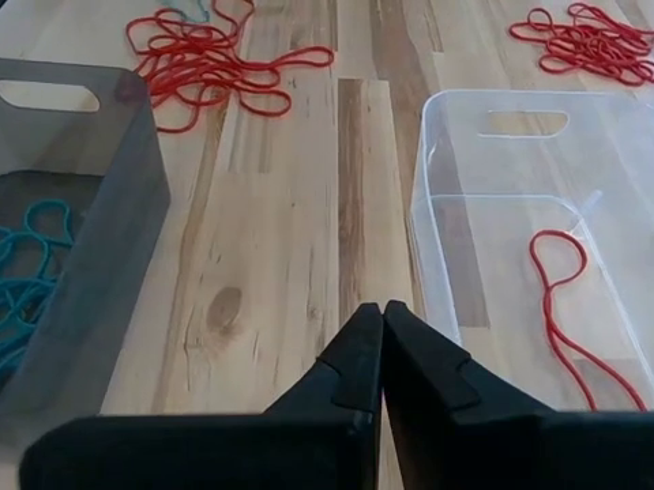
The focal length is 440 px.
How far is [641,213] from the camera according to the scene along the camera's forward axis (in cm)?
30.5

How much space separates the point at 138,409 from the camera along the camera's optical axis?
0.723 feet

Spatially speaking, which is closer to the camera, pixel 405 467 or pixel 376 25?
pixel 405 467

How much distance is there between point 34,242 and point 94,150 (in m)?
0.07

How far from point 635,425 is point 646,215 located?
1.113ft

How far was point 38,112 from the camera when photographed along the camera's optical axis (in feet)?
0.88

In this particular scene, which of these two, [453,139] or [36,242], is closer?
[36,242]

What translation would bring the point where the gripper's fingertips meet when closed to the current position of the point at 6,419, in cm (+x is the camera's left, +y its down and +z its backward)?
(12.3, 4.1, -4.4)

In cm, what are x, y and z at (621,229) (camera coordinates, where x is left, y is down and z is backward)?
(-20.3, -1.1, -29.5)

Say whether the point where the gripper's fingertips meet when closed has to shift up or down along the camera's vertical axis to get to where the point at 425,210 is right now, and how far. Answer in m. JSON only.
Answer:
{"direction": "up", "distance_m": 0.042}

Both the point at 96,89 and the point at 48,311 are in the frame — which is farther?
the point at 96,89

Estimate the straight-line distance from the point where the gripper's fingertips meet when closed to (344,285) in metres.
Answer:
0.16

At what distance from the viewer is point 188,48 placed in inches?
15.32

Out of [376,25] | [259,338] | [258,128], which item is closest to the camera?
[259,338]

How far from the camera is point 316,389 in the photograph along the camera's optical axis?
0.06 metres

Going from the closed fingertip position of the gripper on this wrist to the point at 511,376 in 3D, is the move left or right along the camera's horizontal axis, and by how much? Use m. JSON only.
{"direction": "right", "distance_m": 0.085}

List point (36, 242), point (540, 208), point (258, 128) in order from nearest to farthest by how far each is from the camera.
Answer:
point (36, 242) → point (540, 208) → point (258, 128)

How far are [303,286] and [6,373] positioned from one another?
15.7 centimetres

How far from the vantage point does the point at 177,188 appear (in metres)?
0.30

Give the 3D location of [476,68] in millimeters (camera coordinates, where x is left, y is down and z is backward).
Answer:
(-136, -160, -395)

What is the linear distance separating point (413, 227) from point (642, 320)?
0.484ft

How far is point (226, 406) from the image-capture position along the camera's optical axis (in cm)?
22.2

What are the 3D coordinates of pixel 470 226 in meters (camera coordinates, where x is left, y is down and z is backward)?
(-0.096, -0.012, -0.292)

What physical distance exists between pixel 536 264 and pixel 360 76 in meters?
0.21

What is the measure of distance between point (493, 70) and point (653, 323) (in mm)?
253

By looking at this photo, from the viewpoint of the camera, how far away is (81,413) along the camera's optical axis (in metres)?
0.20

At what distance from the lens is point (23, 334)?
23.6 centimetres
